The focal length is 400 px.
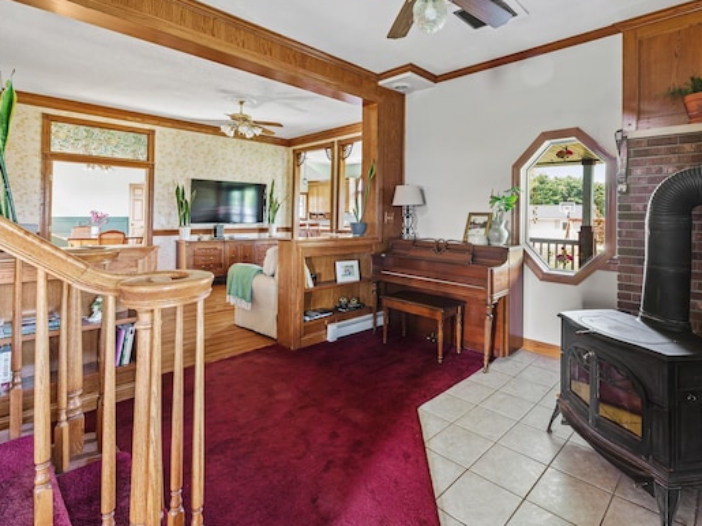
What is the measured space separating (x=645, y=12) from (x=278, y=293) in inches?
142

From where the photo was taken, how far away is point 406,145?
449 centimetres

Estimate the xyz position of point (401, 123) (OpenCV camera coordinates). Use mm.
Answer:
(557, -1574, 4469)

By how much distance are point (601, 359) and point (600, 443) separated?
0.40 m

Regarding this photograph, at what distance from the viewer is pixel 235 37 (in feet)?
9.86

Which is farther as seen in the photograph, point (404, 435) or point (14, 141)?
point (14, 141)

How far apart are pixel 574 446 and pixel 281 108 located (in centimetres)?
506

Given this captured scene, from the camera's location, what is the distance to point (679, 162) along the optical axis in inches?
106

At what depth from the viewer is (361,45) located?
11.3 ft

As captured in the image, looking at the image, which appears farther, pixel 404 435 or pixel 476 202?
pixel 476 202

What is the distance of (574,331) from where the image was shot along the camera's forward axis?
7.15 feet

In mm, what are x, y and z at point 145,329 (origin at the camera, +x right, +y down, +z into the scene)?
(-507, 162, 959)

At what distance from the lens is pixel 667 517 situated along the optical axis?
5.37 ft

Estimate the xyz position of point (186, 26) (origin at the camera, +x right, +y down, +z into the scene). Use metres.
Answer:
(-1.17, -1.68, 2.73)

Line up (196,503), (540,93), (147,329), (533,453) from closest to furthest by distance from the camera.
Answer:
(147,329)
(196,503)
(533,453)
(540,93)

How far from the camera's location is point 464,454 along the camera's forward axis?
215 cm

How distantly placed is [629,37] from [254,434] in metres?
3.84

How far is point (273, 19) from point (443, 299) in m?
2.74

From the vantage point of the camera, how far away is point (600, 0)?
2783mm

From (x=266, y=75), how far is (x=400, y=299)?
2336 millimetres

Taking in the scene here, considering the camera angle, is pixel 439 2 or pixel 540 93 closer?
pixel 439 2

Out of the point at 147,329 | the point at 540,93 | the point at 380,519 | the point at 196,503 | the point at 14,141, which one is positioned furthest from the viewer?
the point at 14,141

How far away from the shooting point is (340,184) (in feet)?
22.4
